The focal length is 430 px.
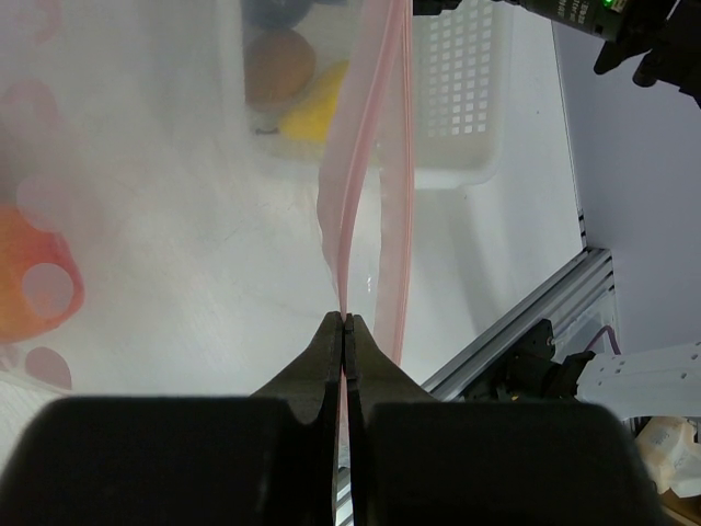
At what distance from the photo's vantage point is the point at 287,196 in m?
0.393

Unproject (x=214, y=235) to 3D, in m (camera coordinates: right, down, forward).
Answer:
(-0.117, -0.027, 0.360)

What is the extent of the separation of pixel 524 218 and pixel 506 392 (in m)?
0.248

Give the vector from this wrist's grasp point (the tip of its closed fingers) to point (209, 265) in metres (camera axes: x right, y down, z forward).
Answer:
(-0.119, -0.020, 0.212)

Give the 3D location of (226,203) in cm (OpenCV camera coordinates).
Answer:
(-10.7, -5.4, 36.2)

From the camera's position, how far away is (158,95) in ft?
1.054

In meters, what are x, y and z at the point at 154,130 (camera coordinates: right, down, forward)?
(-0.151, -0.104, 0.324)

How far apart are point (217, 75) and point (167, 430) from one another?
0.366 meters

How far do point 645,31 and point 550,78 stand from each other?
0.468 meters

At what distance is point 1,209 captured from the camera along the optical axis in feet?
0.915

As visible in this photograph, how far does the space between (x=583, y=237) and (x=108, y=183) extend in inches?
27.77

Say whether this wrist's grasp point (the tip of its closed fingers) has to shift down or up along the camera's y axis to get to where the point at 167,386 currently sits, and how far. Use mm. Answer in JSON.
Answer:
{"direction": "down", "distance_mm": 80}

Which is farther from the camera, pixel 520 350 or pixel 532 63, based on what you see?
pixel 520 350

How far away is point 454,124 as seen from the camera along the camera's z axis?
42.4cm

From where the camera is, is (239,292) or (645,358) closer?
(239,292)

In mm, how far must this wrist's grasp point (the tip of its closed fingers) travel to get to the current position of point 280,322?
268

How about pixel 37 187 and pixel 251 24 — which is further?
pixel 251 24

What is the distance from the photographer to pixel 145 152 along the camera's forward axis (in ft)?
1.056

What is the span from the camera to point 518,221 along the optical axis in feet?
1.955

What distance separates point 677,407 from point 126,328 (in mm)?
478

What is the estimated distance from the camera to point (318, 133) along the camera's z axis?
39.8 cm

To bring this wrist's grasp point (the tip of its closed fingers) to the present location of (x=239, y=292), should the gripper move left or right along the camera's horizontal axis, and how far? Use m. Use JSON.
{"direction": "left", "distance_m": 0.098}

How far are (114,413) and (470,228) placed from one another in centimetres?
53.8

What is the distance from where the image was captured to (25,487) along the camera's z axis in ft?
0.094

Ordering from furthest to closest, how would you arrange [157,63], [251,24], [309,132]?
[309,132] > [251,24] > [157,63]

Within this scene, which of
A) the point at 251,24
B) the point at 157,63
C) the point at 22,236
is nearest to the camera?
the point at 22,236

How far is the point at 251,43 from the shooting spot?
1.159ft
